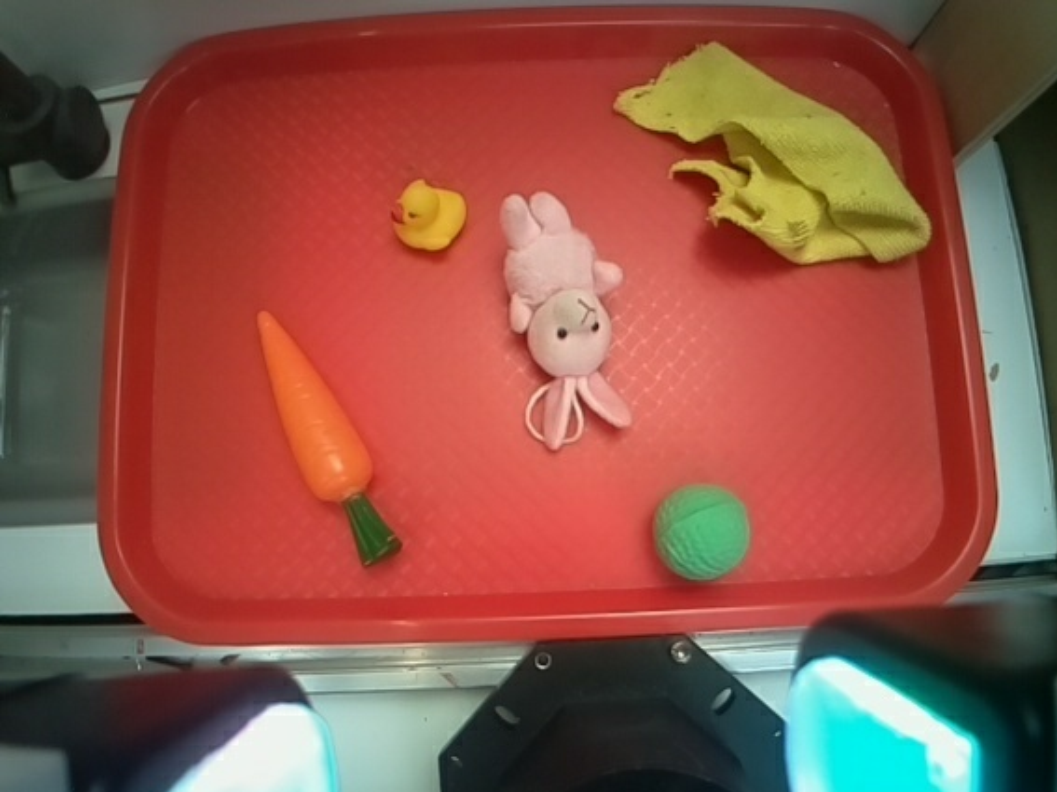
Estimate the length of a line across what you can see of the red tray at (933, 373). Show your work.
Real size ~ 40.1 cm
Edge pixels: (105, 340), (973, 307)
Size in pixels = sqrt((973 - 105)**2 + (340 - 307)**2) = 869 px
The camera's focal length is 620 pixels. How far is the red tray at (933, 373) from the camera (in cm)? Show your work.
Distance from the camera = focal length * real size / size in pixels = 620 * 40.1 / 869 = 28.6 cm
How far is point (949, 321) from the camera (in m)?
0.279
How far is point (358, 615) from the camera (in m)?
0.262
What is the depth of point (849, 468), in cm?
28.1
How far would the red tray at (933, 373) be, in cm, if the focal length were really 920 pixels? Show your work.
Distance from the camera = focal length * real size / size in pixels = 920 * 40.1 / 869 = 42.5 cm
